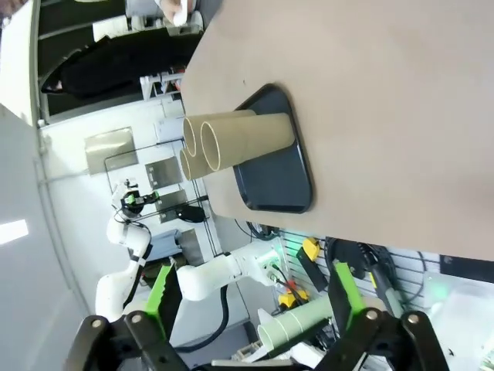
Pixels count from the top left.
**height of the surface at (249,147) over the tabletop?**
approximately 10.2 cm

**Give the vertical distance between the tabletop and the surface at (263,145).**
approximately 7.4 cm

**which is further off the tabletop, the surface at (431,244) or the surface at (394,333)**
the surface at (394,333)

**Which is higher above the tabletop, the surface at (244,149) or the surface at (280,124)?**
the surface at (244,149)

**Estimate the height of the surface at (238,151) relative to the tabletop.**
approximately 12.5 cm

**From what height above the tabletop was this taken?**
approximately 30.9 cm

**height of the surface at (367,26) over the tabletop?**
approximately 0.0 cm

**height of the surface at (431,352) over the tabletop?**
approximately 24.2 cm

